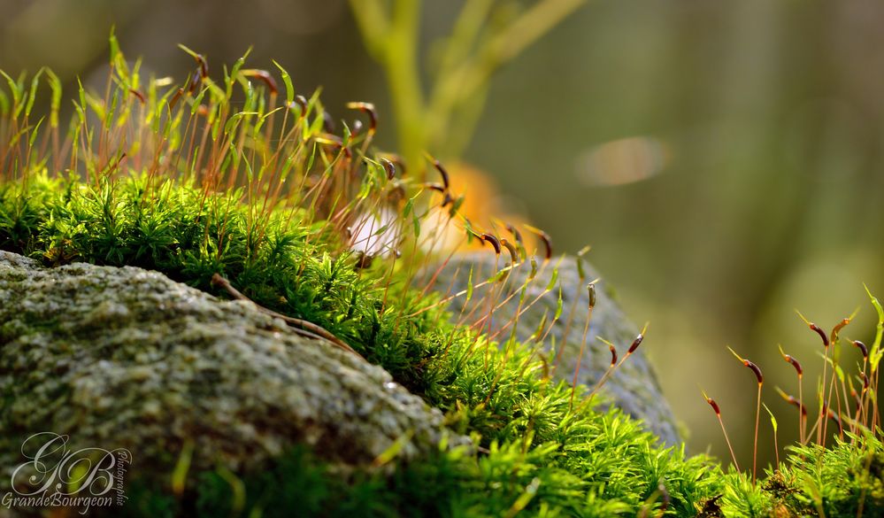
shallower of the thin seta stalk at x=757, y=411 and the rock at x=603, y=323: the thin seta stalk
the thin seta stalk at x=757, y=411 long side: 0.02 metres
